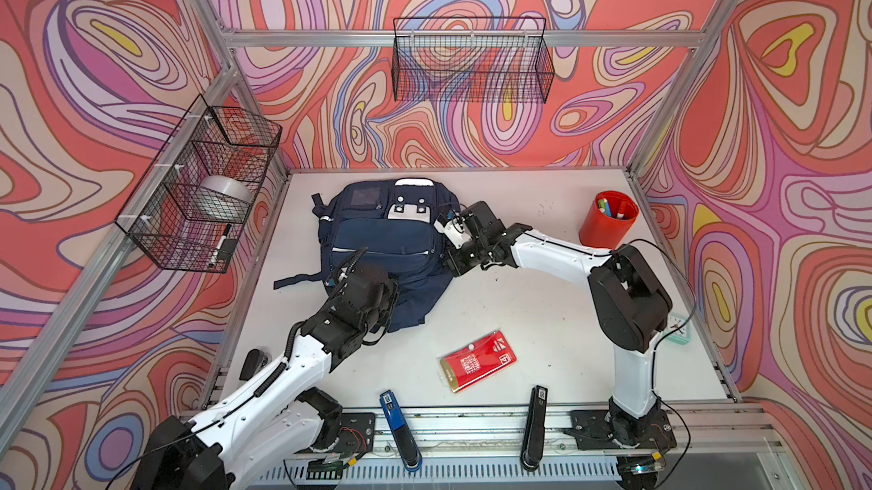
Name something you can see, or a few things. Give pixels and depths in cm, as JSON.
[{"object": "black stapler", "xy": [538, 405], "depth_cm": 75.0}, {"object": "blue stapler", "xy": [387, 401], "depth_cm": 75.2}]
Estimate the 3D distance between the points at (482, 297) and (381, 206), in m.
0.362
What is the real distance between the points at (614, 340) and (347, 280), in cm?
42.6
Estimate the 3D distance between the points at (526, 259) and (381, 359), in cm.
43.2
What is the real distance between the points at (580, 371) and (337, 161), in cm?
95.1
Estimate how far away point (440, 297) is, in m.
0.918
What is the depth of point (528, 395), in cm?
79.9
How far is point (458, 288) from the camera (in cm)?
97.4
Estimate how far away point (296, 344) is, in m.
0.544
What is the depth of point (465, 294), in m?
0.943
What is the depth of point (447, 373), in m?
0.817
